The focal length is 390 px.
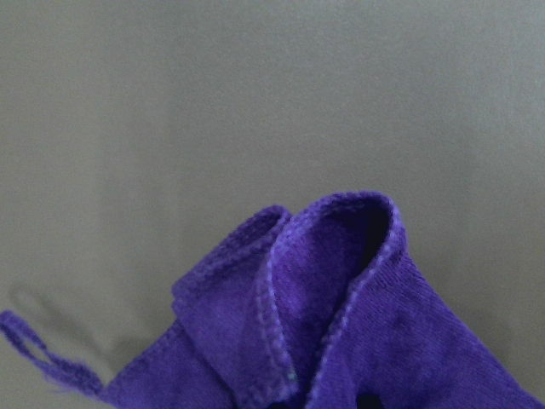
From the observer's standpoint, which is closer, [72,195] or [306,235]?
[306,235]

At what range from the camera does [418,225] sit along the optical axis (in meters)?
0.159

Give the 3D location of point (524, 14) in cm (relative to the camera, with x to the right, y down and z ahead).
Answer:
(9.7, -7.3, 15.2)

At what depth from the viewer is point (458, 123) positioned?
0.156m

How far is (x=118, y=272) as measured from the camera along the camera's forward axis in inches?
6.43

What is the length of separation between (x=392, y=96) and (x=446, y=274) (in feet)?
0.247

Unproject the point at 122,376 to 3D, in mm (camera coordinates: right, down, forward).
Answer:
(-55, 63, 143)

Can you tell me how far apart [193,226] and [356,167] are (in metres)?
0.070

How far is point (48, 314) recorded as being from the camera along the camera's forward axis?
16.6 centimetres

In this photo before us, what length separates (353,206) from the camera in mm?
143

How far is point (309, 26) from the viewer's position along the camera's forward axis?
154 mm

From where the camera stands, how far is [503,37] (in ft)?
0.500

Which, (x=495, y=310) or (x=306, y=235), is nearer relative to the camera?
(x=306, y=235)

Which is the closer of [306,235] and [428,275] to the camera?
[306,235]

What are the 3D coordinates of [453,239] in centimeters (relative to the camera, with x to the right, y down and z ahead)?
(7.3, 1.5, 16.0)

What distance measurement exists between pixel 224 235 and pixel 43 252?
7.6 cm

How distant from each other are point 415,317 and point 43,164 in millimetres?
157

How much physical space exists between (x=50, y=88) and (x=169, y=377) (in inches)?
4.76

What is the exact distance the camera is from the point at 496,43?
6.02 inches

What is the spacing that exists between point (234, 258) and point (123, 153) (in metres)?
0.065

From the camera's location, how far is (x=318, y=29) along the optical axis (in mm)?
154
